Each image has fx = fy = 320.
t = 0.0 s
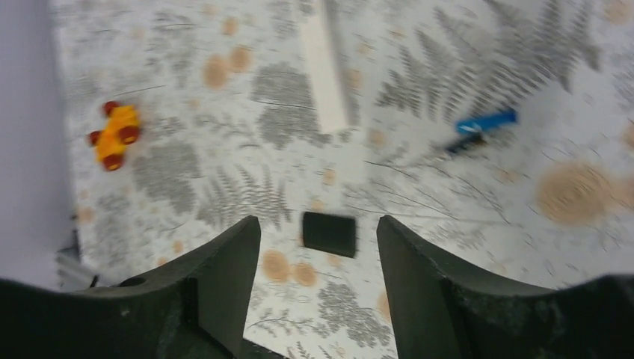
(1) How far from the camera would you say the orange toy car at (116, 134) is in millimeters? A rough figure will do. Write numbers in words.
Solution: Four hundred fifty-four millimetres.
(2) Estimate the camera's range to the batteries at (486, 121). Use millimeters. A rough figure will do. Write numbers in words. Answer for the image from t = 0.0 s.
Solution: Two hundred forty-four millimetres.
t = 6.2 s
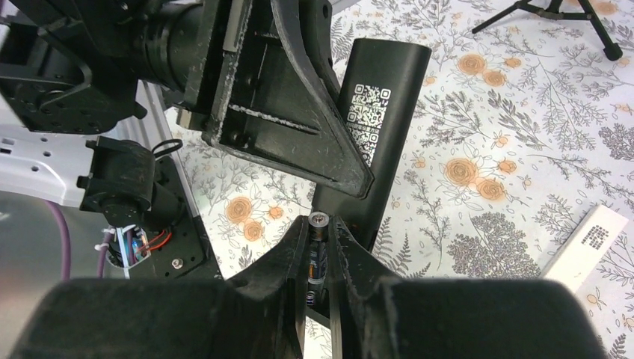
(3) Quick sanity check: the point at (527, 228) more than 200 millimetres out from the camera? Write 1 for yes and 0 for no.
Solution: 1
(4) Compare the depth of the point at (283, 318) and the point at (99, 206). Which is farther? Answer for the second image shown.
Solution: The point at (99, 206).
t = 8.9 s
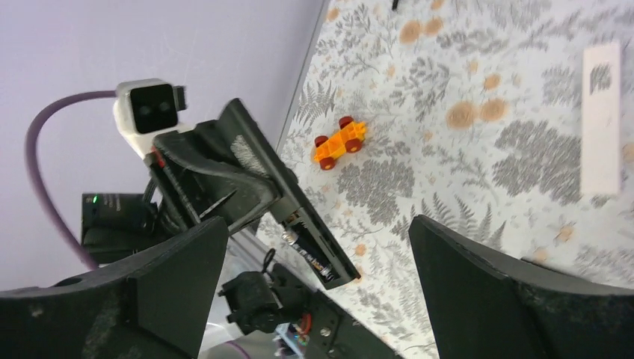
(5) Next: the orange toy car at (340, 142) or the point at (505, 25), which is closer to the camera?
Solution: The point at (505, 25).
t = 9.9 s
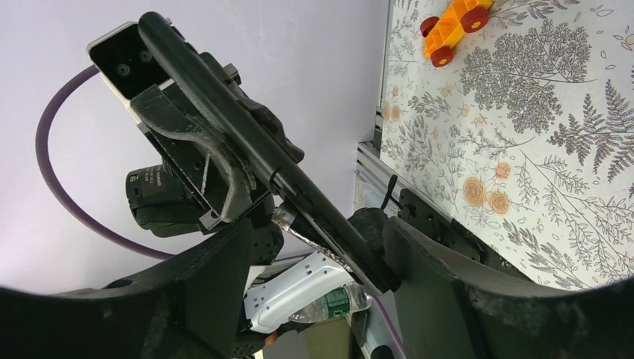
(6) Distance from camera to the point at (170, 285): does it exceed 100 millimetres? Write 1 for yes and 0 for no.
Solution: 0
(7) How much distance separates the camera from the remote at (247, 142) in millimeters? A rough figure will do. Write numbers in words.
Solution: One hundred twenty-six millimetres.
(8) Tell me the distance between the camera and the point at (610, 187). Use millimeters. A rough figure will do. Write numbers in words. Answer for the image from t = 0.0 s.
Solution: Two hundred nineteen millimetres.
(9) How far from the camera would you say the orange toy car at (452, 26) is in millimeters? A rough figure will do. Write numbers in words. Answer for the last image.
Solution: Three hundred ninety-two millimetres.
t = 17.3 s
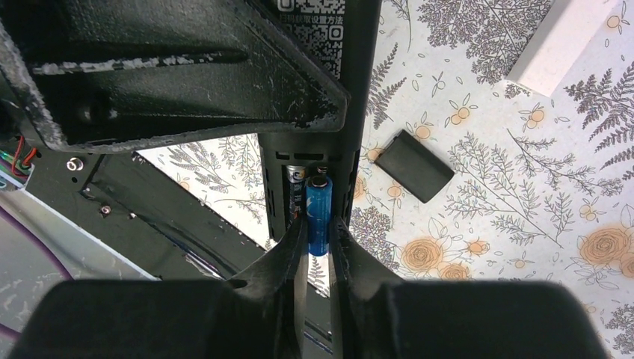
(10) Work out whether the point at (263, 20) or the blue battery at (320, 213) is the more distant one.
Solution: The blue battery at (320, 213).
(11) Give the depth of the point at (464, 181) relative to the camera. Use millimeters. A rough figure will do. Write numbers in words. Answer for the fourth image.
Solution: Four hundred thirty-five millimetres.
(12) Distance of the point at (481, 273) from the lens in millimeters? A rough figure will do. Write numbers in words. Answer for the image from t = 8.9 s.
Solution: Eighty-four millimetres.
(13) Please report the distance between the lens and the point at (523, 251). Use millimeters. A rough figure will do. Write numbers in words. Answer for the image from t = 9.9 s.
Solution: Three hundred fifty-seven millimetres.
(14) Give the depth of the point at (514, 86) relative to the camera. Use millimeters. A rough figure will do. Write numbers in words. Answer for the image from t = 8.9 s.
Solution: Three hundred ninety-six millimetres.
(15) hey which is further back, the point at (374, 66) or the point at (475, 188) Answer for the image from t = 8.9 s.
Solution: The point at (374, 66).
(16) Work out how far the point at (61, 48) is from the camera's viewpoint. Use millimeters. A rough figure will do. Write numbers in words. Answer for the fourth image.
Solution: Five hundred sixteen millimetres.
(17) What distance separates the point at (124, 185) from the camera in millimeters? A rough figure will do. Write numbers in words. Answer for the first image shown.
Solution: Five hundred eight millimetres.
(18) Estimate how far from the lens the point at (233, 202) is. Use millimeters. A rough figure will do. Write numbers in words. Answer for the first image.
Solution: Three hundred ninety-five millimetres.
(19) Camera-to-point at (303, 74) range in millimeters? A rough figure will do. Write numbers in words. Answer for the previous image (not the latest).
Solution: Six hundred forty-nine millimetres.
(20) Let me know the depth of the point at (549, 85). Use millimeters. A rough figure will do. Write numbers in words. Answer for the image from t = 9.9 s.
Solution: Three hundred five millimetres.
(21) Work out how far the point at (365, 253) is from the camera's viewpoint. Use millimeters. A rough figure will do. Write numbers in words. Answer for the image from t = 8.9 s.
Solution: Five hundred thirteen millimetres.
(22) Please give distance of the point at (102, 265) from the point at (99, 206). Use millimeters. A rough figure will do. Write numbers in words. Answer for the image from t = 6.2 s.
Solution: One hundred fifty-seven millimetres.
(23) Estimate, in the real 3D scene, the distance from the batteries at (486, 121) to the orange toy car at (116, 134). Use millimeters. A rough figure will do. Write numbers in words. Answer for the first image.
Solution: Four hundred sixty-five millimetres.
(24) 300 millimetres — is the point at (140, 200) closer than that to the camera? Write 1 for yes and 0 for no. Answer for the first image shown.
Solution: 0
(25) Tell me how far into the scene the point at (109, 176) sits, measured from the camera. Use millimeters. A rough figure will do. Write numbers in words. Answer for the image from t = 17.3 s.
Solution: Three hundred thirty-one millimetres.
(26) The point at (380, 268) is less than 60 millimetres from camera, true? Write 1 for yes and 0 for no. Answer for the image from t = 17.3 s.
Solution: 0
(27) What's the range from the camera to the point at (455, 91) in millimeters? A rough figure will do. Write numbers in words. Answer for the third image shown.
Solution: Four hundred fifty millimetres.
